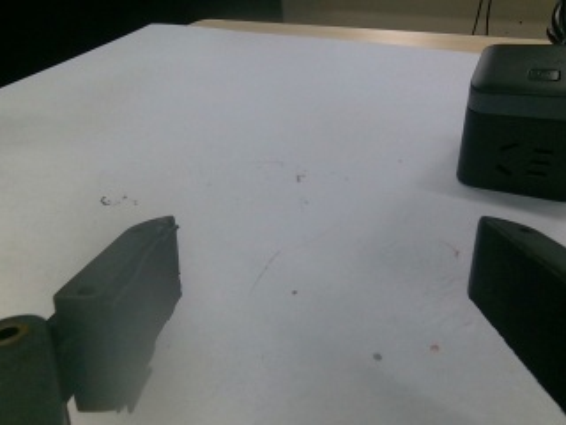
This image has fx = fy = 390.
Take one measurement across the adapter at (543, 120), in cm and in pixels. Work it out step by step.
Real size ≈ 7.5 cm
Edge pixels: (531, 196), (555, 47)
Size in the image = √((555 − 531)² + (196 − 47)²) = 151 px
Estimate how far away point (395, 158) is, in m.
0.239
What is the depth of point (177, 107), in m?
0.351
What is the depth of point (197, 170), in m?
0.266
